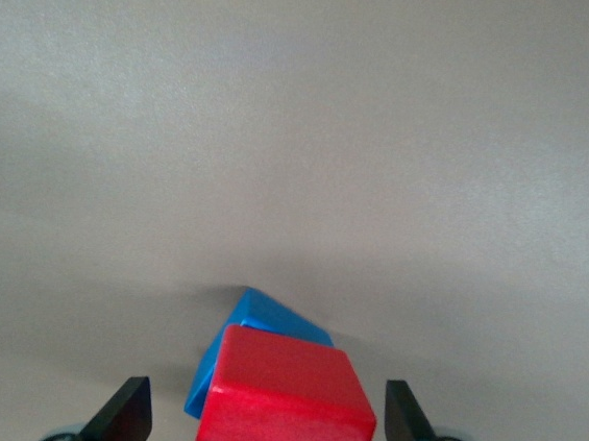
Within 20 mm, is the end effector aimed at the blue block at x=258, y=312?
No.

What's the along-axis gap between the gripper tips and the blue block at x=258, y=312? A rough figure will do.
Looks like 1 cm.

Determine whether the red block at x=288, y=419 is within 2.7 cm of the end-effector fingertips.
No.

